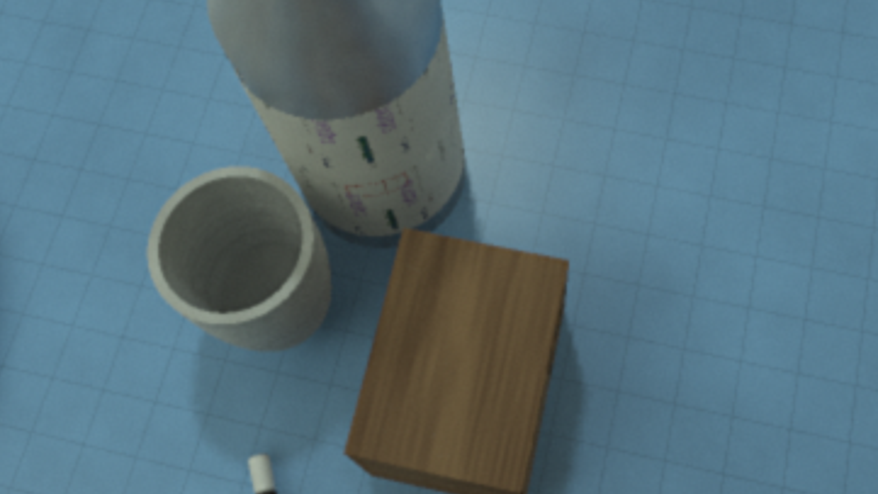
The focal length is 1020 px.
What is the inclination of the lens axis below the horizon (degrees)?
70
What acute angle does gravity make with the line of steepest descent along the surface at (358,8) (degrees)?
29
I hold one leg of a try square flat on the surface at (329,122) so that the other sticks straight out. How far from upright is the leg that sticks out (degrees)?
90
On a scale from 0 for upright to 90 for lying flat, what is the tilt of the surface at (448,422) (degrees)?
90
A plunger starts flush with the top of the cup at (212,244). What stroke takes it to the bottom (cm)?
6.1
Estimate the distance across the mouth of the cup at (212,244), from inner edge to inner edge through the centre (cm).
5.1
